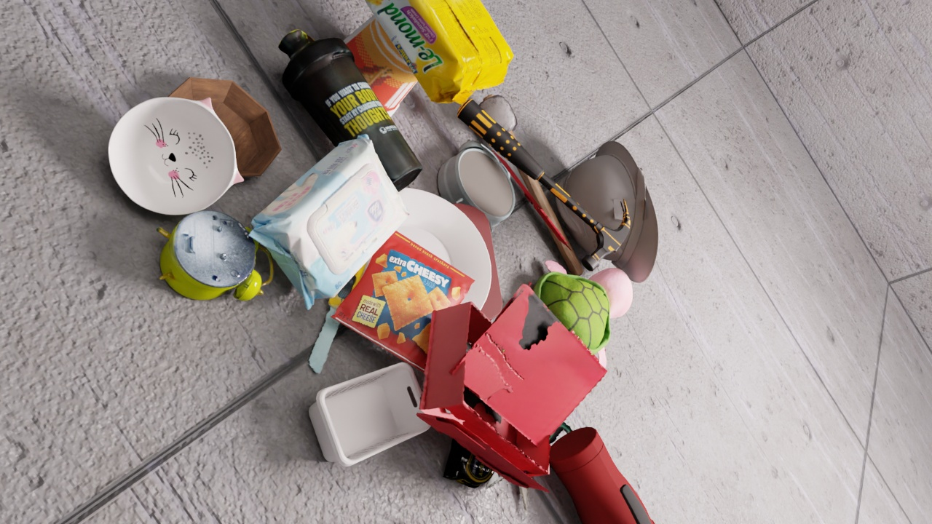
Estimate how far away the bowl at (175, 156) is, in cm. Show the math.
Edges: (107, 154), (236, 154)
True size across the line of sight ~ 12.9 cm
Size in pixels = 236 - 107 = 129 px
Focal length ~ 670 px
Depth = focal length * true size / size in pixels = 670 * 12.9 / 129 = 67.0 cm
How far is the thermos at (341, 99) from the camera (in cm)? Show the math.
Edges: (298, 29), (399, 190)
True size across the line of sight ~ 23.9 cm
Size in pixels = sqrt((399 - 298)**2 + (190 - 29)**2) = 190 px
Depth = focal length * true size / size in pixels = 670 * 23.9 / 190 = 84.3 cm
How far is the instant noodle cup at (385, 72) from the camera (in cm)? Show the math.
Edges: (357, 28), (404, 98)
True size across the line of sight ~ 11.6 cm
Size in pixels = sqrt((404 - 357)**2 + (98 - 28)**2) = 84 px
Depth = focal length * true size / size in pixels = 670 * 11.6 / 84 = 92.5 cm
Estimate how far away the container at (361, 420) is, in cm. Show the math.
Edges: (313, 430), (421, 393)
True size across the line of sight ~ 12.2 cm
Size in pixels = sqrt((421 - 313)**2 + (430 - 393)**2) = 114 px
Depth = focal length * true size / size in pixels = 670 * 12.2 / 114 = 71.7 cm
